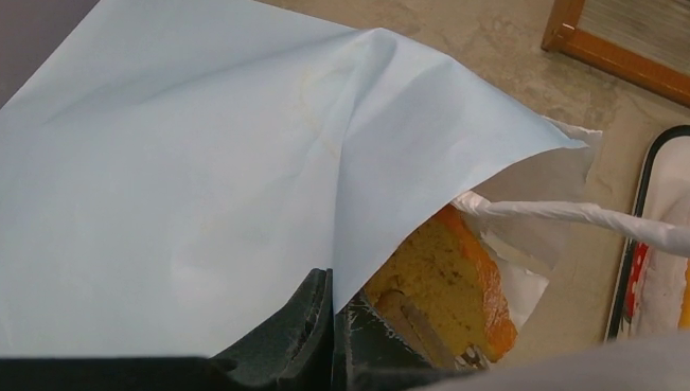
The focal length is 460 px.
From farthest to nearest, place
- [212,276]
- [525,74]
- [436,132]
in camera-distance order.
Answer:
[525,74] → [212,276] → [436,132]

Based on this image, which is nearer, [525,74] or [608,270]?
[608,270]

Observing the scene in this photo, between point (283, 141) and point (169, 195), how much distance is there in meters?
0.07

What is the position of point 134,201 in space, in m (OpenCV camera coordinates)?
(-0.121, 0.004, 0.265)

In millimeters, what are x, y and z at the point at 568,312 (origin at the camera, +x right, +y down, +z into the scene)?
(171, 89, 340)

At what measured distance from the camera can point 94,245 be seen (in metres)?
0.26

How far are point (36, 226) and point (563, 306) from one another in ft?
1.19

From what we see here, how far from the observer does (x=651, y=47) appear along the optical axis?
1.301 ft

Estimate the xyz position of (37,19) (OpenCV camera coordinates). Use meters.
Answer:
(-0.227, -0.130, 0.343)

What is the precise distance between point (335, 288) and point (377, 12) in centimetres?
32.2

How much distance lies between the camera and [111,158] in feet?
0.90

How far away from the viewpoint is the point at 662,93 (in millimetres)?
382

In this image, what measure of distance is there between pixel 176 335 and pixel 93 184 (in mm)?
103

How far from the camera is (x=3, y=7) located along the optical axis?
0.32 meters

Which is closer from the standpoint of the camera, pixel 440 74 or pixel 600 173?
pixel 440 74

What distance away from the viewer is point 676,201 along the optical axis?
1.171 ft

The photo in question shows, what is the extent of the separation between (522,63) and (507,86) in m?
0.03

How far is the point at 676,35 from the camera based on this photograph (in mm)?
401

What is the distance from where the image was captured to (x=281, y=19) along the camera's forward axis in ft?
0.99

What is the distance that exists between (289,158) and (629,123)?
306mm

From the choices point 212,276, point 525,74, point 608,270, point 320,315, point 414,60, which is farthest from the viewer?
point 525,74

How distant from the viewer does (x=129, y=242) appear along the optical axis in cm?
26.1
